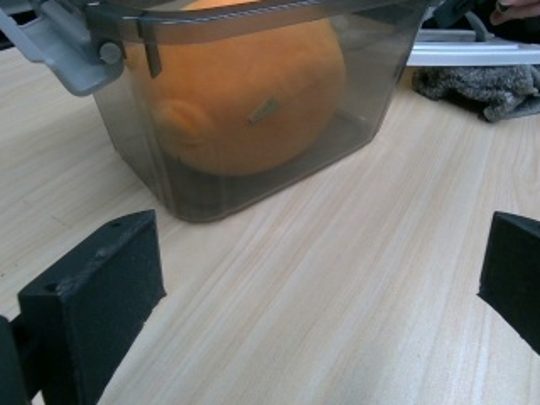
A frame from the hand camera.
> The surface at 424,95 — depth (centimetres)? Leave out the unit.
38
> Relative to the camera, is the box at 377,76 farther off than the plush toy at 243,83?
yes
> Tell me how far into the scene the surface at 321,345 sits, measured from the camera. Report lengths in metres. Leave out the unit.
0.18
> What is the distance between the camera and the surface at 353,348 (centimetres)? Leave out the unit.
18
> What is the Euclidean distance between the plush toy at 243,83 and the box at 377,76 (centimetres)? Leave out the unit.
12
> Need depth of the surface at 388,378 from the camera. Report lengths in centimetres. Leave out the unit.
17
